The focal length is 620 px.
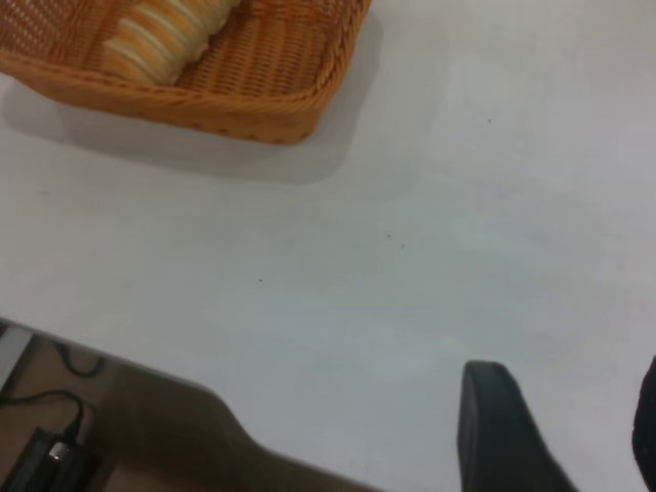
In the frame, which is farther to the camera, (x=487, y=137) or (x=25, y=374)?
(x=25, y=374)

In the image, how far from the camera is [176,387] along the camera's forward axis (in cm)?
115.0

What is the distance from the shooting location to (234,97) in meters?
0.41

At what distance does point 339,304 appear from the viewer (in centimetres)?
43.9

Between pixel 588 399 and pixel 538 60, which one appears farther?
pixel 538 60

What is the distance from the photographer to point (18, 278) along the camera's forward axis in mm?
455

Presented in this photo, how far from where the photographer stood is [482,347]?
424 millimetres

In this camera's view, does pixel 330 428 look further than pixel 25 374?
No

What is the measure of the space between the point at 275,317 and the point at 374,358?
75mm

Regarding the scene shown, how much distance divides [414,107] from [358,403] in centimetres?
24.6

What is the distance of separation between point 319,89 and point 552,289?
21.4cm

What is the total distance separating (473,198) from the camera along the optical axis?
0.47 metres

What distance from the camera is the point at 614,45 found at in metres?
0.54

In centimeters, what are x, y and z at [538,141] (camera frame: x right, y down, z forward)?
(17.0, -8.6, 49.5)

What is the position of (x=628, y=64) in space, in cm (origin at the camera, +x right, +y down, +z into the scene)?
(25.5, -15.6, 52.6)

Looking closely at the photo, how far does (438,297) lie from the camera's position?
17.34 inches

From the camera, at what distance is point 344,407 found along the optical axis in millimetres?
409

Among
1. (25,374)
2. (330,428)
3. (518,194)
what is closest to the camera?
(330,428)

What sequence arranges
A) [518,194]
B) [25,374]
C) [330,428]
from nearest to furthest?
[330,428], [518,194], [25,374]

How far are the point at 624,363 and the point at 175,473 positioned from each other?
86.7 centimetres

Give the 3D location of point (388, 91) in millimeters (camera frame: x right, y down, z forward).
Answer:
(55, -133, 520)

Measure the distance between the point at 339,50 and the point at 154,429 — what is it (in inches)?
34.89

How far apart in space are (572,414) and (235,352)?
0.736ft
